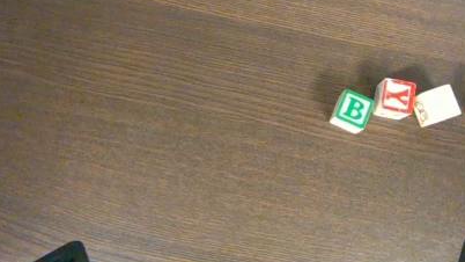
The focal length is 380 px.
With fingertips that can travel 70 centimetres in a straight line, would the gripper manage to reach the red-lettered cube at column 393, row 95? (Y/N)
Y
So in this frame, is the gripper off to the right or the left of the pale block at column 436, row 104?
left
